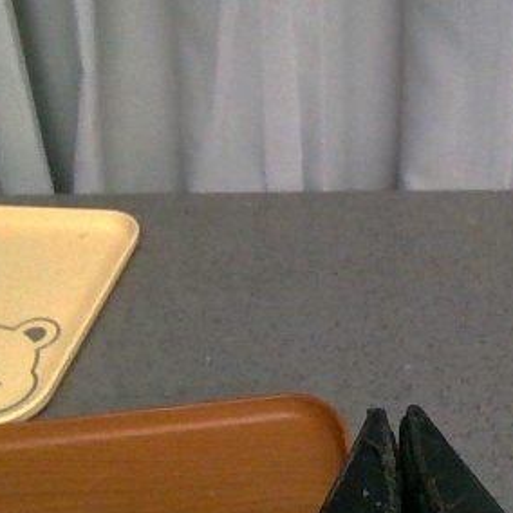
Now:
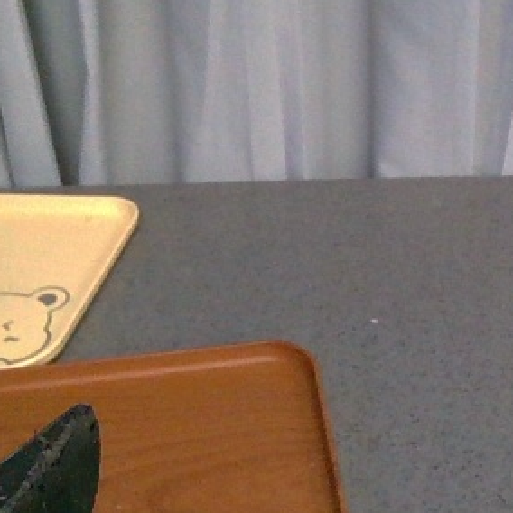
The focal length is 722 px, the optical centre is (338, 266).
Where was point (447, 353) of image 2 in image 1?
[493, 409]
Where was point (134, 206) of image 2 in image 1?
[134, 222]
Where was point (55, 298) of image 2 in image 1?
[44, 333]
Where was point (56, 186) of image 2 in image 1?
[48, 195]
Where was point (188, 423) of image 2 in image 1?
[196, 497]
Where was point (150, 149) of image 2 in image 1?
[153, 155]
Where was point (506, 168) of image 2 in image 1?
out of view
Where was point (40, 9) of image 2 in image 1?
[30, 0]
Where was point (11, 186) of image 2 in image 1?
out of view
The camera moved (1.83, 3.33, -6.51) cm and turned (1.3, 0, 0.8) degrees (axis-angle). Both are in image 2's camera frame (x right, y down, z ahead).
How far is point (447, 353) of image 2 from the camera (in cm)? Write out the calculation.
In image 1: (493, 409)
Lens distortion: small
With the camera's turn undone = (493, 409) rotated by (-1.3, 0, -0.8) degrees = (496, 424)
Parallax in y = 424 - 353 = 71 px
Pixels from centre = 424 - 266 = 158 px
Depth = (focal length × move down - pixels from centre × move ahead) / parallax = (722 × 3.33 - 158 × (-6.51)) / 71 = (2404.26 - (-1028.58)) / 71 = 3432.84 / 71 = 48.3 cm
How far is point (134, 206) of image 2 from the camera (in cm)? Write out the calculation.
In image 1: (134, 222)
Lens distortion: small
With the camera's turn undone = (134, 222) rotated by (-1.3, 0, -0.8) degrees = (134, 241)
Parallax in y = 241 - 206 = 35 px
Pixels from centre = 241 - 266 = -25 px
Depth = (focal length × move down - pixels from centre × move ahead) / parallax = (722 × 3.33 - (-25) × (-6.51)) / 35 = (2404.26 - 162.75) / 35 = 2241.51 / 35 = 64.0 cm
